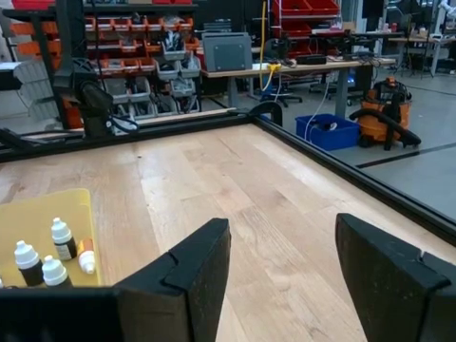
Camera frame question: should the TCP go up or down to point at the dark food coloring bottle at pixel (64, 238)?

down

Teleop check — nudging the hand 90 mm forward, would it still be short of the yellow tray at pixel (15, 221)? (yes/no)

yes

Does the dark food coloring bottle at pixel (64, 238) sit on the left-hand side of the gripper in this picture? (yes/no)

yes

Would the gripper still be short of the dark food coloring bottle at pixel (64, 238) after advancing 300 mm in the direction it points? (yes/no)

no

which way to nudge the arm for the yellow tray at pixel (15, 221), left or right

left

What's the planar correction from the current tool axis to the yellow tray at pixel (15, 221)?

left 263 mm, down 106 mm

